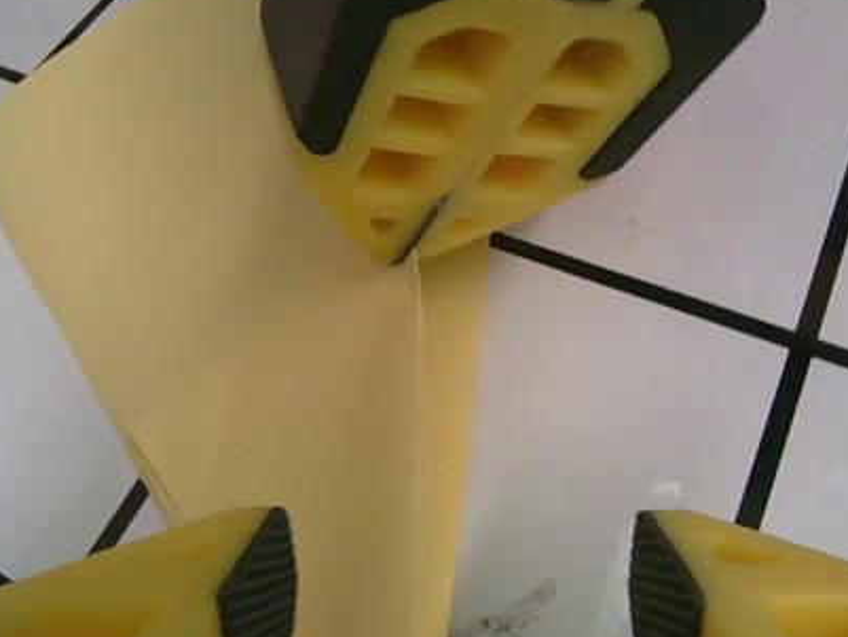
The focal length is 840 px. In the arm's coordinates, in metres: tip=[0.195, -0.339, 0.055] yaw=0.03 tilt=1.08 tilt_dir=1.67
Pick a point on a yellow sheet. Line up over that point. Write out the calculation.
Yellow sheet: pixel (269, 367)
Spot straight below the gripper: (500, 633)
Offset right in the image ≈ -0.044 m
Offset up in the image ≈ 0.048 m
Image right, in the arm's axes = (cos(yaw), sin(yaw)) = (cos(0.03), sin(0.03)) = (1.000, 0.030)
Image up, in the arm's axes = (-sin(yaw), cos(yaw)) = (-0.030, 1.000)
Move = offset right × image right + offset up × image up = -0.044 × (1.000, 0.030) + 0.048 × (-0.030, 1.000) = (-0.045, 0.047) m
New position = tip + move = (0.195, -0.339) + (-0.045, 0.047) = (0.150, -0.292) m
Length of the move = √((-0.045)² + 0.047²) = 0.065 m
Lined up before moving (within 0.02 m)? 0.065 ≥ 0.02, so no
